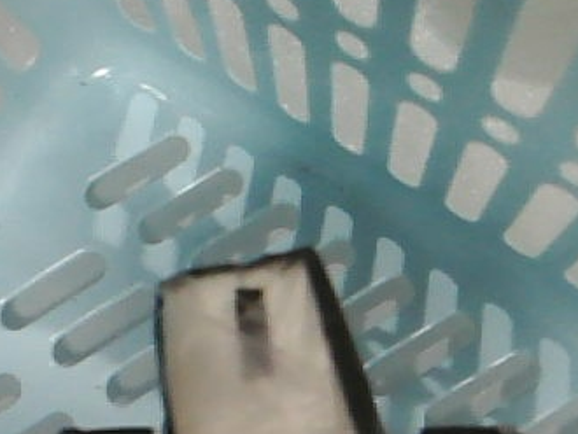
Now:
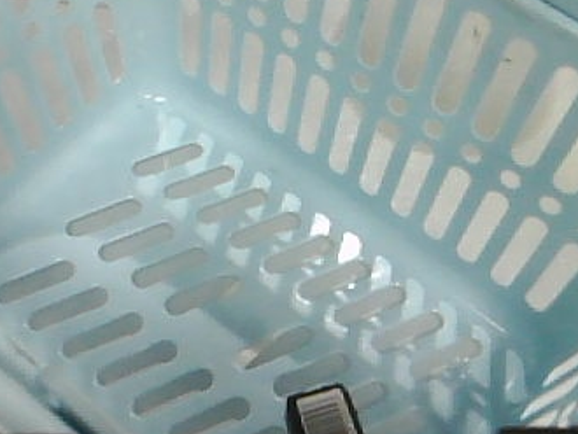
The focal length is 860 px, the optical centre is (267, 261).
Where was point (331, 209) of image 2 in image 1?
[404, 233]
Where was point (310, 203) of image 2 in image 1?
[368, 223]
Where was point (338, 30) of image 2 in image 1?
[366, 8]
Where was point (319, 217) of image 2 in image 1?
[385, 245]
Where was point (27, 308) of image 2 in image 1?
out of view
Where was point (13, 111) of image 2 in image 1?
out of view
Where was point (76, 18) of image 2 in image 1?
out of view
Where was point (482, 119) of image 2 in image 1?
out of view
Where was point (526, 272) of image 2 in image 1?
out of view
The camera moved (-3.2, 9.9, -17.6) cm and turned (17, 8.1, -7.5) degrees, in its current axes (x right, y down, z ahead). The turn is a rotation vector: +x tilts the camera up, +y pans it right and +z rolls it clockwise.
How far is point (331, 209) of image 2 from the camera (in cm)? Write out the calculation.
Match in image 1: (404, 233)
Lens distortion: small
Without the rotation = (404, 233) rotated by (-17, -8.1, 7.5) degrees = (269, 503)
Shift in y = 503 − 209 = 294 px
Pixels from centre = 503 − 261 = 242 px
Depth = (focal length × move down − pixels from centre × move ahead) ÷ shift = (860 × 9.9 − 242 × (-17.6)) ÷ 294 = (8514 − (-4259.2)) ÷ 294 = 12773.2 ÷ 294 = 43.4 cm
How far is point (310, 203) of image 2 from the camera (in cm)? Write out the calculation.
Match in image 1: (368, 223)
Lens distortion: small
Without the rotation = (368, 223) rotated by (-17, -8.1, 7.5) degrees = (234, 488)
Shift in y = 488 − 203 = 285 px
Pixels from centre = 488 − 261 = 227 px
Depth = (focal length × move down − pixels from centre × move ahead) ÷ shift = (860 × 9.9 − 227 × (-17.6)) ÷ 285 = (8514 − (-3995.2)) ÷ 285 = 12509.2 ÷ 285 = 43.9 cm
